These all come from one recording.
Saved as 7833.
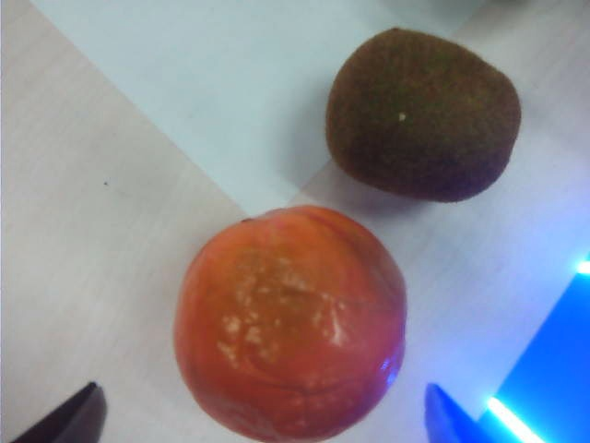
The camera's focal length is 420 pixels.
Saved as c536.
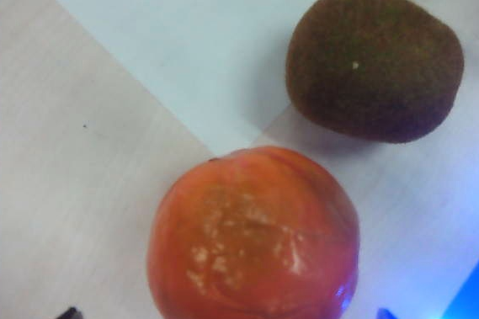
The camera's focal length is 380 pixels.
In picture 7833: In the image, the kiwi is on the right.
